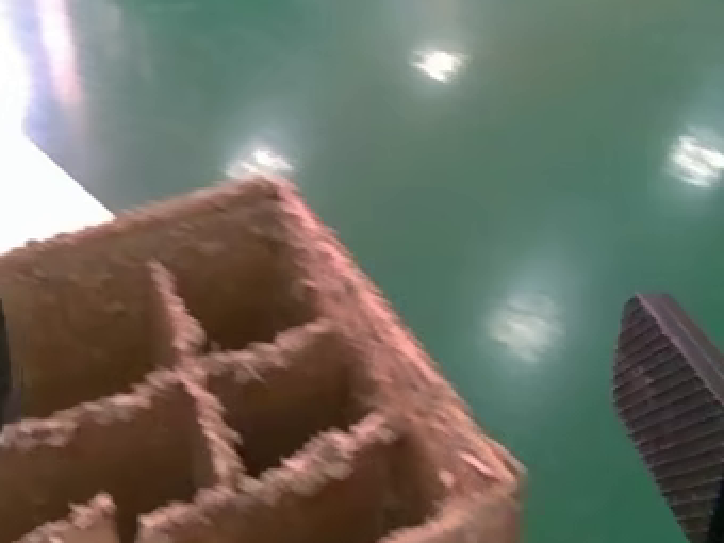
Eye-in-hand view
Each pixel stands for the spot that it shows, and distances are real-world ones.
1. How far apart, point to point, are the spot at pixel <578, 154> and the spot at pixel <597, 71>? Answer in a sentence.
It comes to 16.7 inches.
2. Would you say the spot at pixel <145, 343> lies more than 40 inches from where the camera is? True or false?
False
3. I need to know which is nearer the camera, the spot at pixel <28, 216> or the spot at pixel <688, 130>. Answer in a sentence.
I'd say the spot at pixel <28, 216>.
